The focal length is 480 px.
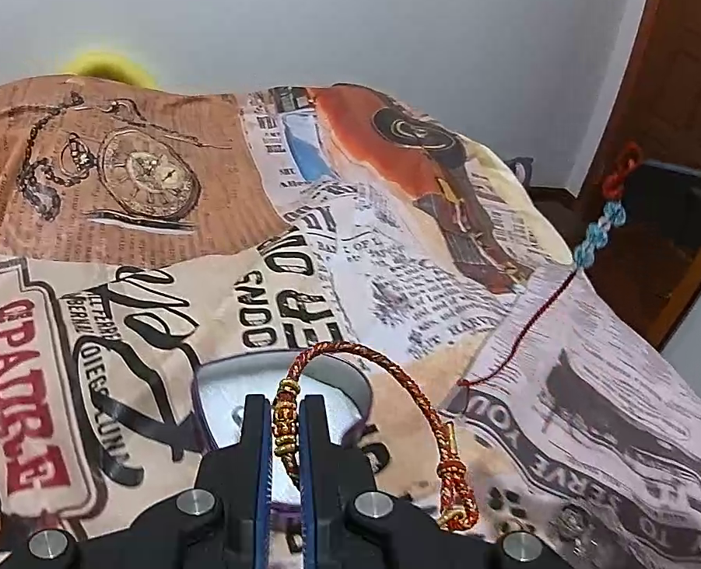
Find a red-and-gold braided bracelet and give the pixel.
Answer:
[412, 404]

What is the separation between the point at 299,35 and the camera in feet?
4.266

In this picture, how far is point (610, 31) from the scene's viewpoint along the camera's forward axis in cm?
171.8

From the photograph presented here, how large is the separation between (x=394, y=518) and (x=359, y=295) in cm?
30.3

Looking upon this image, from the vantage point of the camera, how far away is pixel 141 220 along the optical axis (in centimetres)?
47.2

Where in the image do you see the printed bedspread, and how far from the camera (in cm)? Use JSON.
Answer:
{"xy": [101, 256], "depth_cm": 42.2}

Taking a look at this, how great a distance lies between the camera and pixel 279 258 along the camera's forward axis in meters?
0.380

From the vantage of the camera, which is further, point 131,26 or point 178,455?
point 131,26

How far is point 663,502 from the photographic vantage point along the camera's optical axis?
0.235 meters

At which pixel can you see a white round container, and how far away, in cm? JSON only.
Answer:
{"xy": [226, 389], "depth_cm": 25.2}

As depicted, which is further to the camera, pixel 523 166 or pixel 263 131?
pixel 523 166

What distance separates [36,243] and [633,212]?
1.556ft

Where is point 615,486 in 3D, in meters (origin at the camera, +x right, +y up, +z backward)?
(0.167, -0.121, -0.243)

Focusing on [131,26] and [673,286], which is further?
[673,286]

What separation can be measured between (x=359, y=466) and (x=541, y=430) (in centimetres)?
23.0

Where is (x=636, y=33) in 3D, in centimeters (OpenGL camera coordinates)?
(133.6, 111.7, -166.4)

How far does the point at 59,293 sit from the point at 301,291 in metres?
0.230

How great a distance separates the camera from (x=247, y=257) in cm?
44.6

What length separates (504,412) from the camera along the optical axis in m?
0.271

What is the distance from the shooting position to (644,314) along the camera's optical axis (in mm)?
1694
